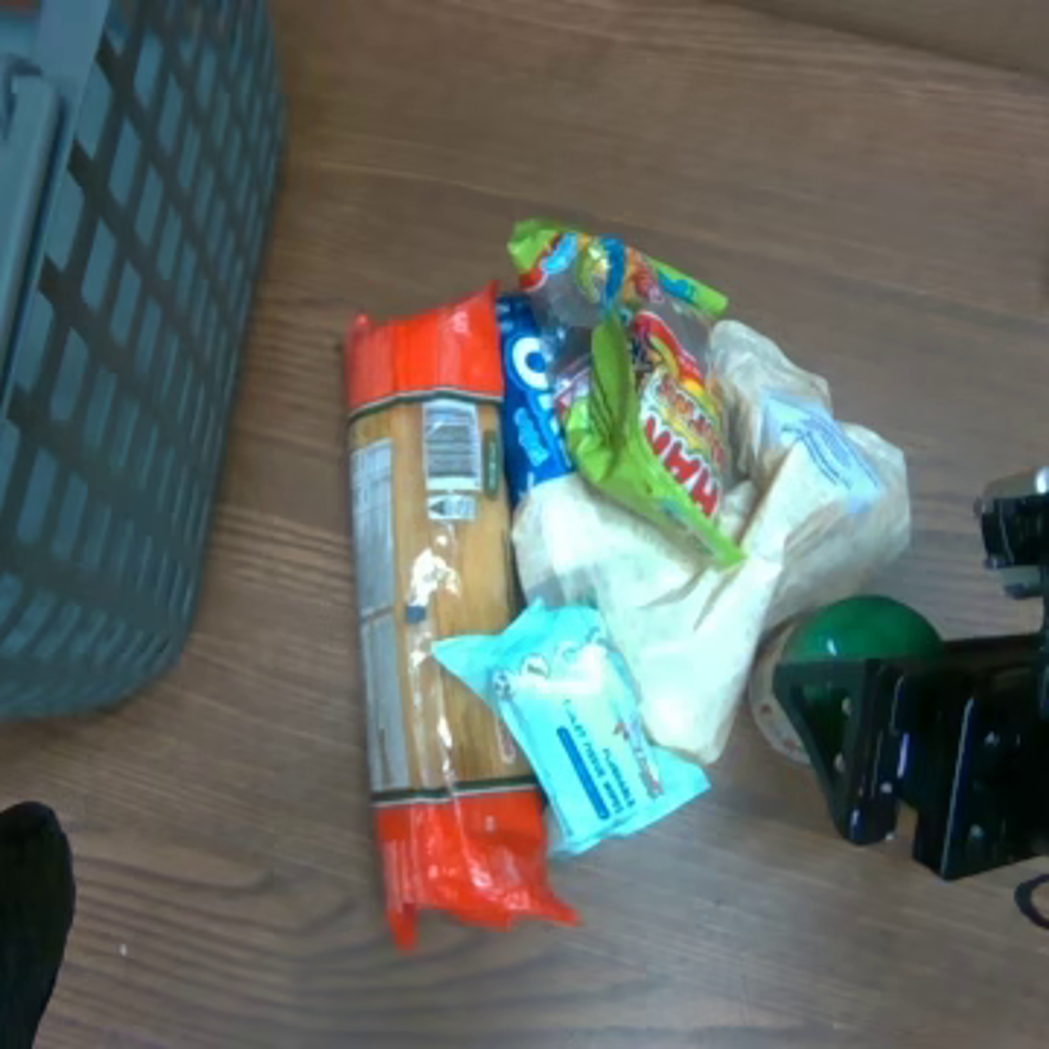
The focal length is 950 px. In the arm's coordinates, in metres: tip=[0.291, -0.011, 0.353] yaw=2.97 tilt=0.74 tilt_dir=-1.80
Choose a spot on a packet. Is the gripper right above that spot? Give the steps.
Packet: at (549, 674)
Where the gripper would land: (511, 814)
Error right in the image ≈ 0.015 m
Error up in the image ≈ 0.056 m
Image right, in the arm's axes = (cos(yaw), sin(yaw)) = (cos(2.97), sin(2.97)) = (-0.985, 0.171)
Image up, in the arm's axes = (-sin(yaw), cos(yaw)) = (-0.171, -0.985)
Move = error right × image right + error up × image up = 0.015 × (-0.985, 0.171) + 0.056 × (-0.171, -0.985) = (-0.024, -0.053) m
Goal = tip + move = (0.291, -0.011) + (-0.024, -0.053) = (0.267, -0.064) m
Distance to move = √((-0.024)² + (-0.053)²) = 0.058 m
Lined up (within 0.02 m)? 0.058 ≥ 0.02, so no
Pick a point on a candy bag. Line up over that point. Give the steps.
Candy bag: at (622, 307)
Where the gripper would land: (511, 814)
Error right in the image ≈ 0.044 m
Error up in the image ≈ 0.216 m
Image right, in the arm's axes = (cos(yaw), sin(yaw)) = (cos(2.97), sin(2.97)) = (-0.985, 0.171)
Image up, in the arm's axes = (-sin(yaw), cos(yaw)) = (-0.171, -0.985)
Move = error right × image right + error up × image up = 0.044 × (-0.985, 0.171) + 0.216 × (-0.171, -0.985) = (-0.080, -0.205) m
Goal = tip + move = (0.291, -0.011) + (-0.080, -0.205) = (0.211, -0.216) m
Distance to move = √((-0.080)² + (-0.205)²) = 0.220 m
Already lined up (within 0.02 m)? 0.220 ≥ 0.02, so no
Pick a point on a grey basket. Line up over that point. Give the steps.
Grey basket: at (13, 161)
Where the gripper would land: (511, 814)
Error right in the image ≈ -0.120 m
Error up in the image ≈ 0.145 m
Image right, in the arm's axes = (cos(yaw), sin(yaw)) = (cos(2.97), sin(2.97)) = (-0.985, 0.171)
Image up, in the arm's axes = (-sin(yaw), cos(yaw)) = (-0.171, -0.985)
Move = error right × image right + error up × image up = -0.120 × (-0.985, 0.171) + 0.145 × (-0.171, -0.985) = (0.093, -0.163) m
Goal = tip + move = (0.291, -0.011) + (0.093, -0.163) = (0.384, -0.174) m
Distance to move = √(0.093² + (-0.163)²) = 0.188 m
Already lined up (within 0.02 m)? 0.188 ≥ 0.02, so no
